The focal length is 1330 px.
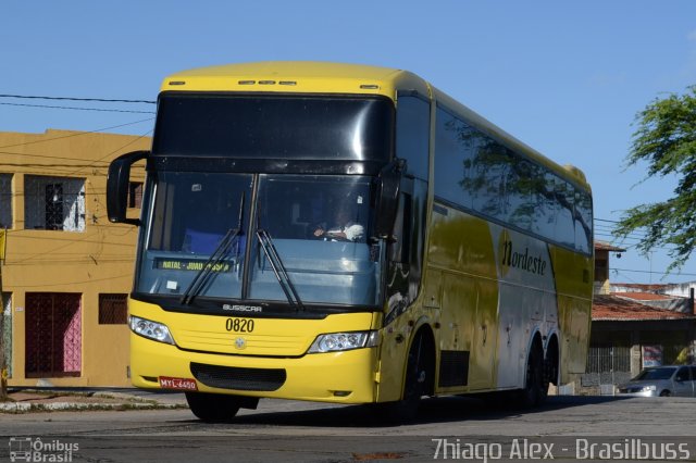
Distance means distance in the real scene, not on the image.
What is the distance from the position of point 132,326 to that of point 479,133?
597 cm

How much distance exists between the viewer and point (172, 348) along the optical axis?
13586 millimetres

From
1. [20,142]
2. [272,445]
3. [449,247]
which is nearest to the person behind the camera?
[272,445]

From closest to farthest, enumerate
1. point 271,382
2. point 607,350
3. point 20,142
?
1. point 271,382
2. point 20,142
3. point 607,350

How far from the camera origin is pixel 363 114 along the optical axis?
13.7 meters

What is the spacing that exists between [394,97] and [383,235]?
5.32ft

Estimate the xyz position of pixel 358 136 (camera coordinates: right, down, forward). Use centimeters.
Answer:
(11, -98, 1366)

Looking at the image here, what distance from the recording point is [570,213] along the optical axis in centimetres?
2348

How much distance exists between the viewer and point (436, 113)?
613 inches

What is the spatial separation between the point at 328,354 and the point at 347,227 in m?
1.29

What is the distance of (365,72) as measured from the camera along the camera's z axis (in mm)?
14328

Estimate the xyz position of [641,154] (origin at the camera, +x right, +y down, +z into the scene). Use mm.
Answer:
(9418, -2464, 42812)

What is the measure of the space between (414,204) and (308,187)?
5.11 ft

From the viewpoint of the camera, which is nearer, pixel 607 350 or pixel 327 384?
pixel 327 384

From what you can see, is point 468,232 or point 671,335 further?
point 671,335

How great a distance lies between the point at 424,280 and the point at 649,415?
4067mm

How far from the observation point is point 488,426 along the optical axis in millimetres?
14617

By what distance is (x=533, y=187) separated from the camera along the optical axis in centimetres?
2070

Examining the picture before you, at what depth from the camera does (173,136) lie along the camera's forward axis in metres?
14.0

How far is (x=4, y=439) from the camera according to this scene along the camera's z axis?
11602 millimetres

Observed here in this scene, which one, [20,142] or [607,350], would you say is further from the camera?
[607,350]

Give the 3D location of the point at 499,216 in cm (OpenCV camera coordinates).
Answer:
(212, -21, 1862)

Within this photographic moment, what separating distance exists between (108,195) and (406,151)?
10.5ft
